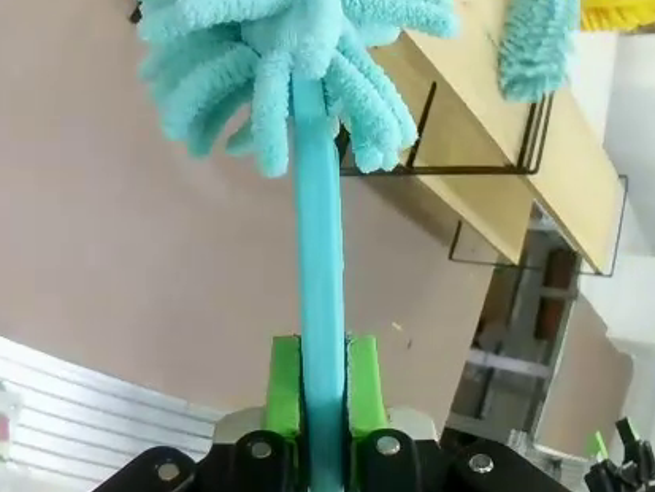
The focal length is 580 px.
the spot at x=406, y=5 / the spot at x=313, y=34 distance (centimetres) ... 3
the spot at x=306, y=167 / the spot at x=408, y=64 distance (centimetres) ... 75
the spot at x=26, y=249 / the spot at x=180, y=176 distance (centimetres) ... 23
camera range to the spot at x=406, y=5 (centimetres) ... 12
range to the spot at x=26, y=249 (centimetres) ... 61
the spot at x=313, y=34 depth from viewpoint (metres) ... 0.10
